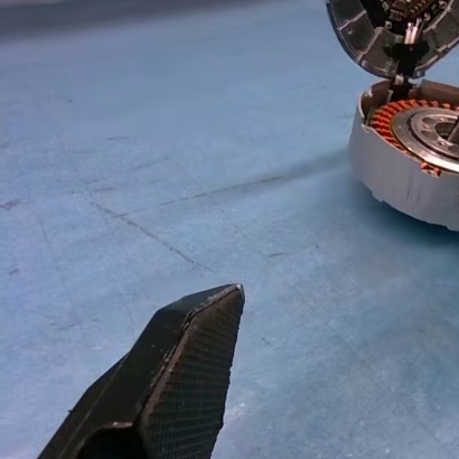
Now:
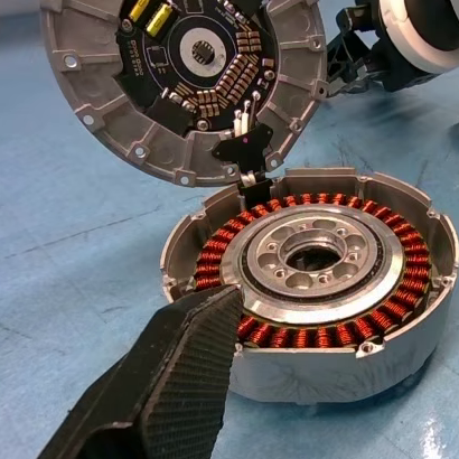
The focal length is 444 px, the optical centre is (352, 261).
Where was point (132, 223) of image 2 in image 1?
[285, 183]
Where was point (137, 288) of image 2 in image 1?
[295, 239]
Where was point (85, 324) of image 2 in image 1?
[255, 264]
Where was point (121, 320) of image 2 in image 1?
[285, 265]
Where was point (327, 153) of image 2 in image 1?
hidden
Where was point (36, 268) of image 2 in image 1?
[208, 213]
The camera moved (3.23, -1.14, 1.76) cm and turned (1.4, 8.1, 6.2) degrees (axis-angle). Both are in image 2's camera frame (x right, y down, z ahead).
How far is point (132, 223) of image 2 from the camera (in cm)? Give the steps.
Same point in image 1: (285, 183)
Lens distortion: small
Corrected for the turn = (285, 183) rotated by (-1.4, -8.1, -6.2) degrees = (212, 203)
Disparity in x = 212 - 132 = 80 px
Pixels from centre = 212 - 352 = -140 px
Depth = (focal length * move right - pixels from centre * move ahead) / disparity = (444 * 3.23 - (-140) * 1.76) / 80 = (1434.12 - (-246.4)) / 80 = 1680.52 / 80 = 21.0 cm
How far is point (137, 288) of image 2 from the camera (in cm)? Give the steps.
Same point in image 1: (295, 239)
Lens distortion: small
Corrected for the turn = (295, 239) rotated by (-1.4, -8.1, -6.2) degrees = (228, 259)
Disparity in x = 228 - 137 = 91 px
Pixels from centre = 228 - 352 = -124 px
Depth = (focal length * move right - pixels from centre * move ahead) / disparity = (444 * 3.23 - (-124) * 1.76) / 91 = (1434.12 - (-218.24)) / 91 = 1652.36 / 91 = 18.2 cm
